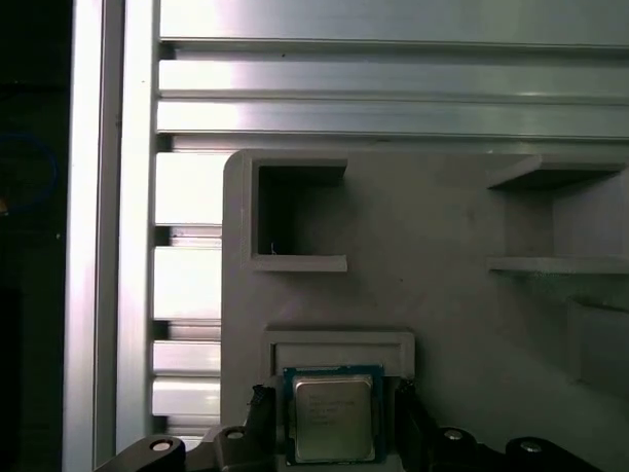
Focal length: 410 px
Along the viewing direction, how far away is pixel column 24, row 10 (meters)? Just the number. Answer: 1.047
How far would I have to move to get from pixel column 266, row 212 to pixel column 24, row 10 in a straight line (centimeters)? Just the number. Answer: 129.6
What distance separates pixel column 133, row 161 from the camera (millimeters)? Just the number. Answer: 174
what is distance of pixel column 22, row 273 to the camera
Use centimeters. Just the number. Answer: 102.9
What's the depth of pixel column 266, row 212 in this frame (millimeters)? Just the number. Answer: 146
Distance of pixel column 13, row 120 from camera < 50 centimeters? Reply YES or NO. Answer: NO
